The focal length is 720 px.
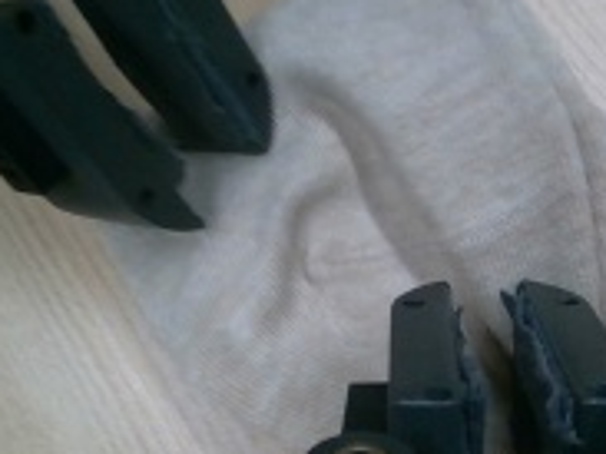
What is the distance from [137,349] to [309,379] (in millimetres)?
44

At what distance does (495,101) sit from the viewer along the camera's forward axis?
0.096 m

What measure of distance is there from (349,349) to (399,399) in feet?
0.123

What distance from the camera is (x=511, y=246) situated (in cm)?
9.3

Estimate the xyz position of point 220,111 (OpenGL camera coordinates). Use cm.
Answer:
(-1.3, 1.8, -12.2)

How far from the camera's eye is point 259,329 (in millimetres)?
113

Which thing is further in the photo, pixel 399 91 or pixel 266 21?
pixel 266 21

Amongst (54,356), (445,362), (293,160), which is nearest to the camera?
(445,362)

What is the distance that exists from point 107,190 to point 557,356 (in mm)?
68

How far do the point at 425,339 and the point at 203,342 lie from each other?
0.064m

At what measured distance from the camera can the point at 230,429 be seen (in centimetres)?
12.9

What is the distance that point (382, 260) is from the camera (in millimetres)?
103

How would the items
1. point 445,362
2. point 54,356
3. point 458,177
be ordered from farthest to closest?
point 54,356
point 458,177
point 445,362

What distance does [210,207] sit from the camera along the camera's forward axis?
133 mm

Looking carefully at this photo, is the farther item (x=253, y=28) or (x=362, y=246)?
(x=253, y=28)

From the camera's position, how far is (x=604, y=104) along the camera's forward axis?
0.440 ft

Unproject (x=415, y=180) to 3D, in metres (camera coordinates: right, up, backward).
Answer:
(0.016, 0.006, -0.098)

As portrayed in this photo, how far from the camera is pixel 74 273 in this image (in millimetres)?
147

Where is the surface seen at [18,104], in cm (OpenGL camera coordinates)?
(-3.5, 1.5, -10.1)

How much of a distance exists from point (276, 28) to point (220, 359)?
0.196ft

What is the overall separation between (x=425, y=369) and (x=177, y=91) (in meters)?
0.073

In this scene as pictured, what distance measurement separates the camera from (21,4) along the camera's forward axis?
0.319 feet
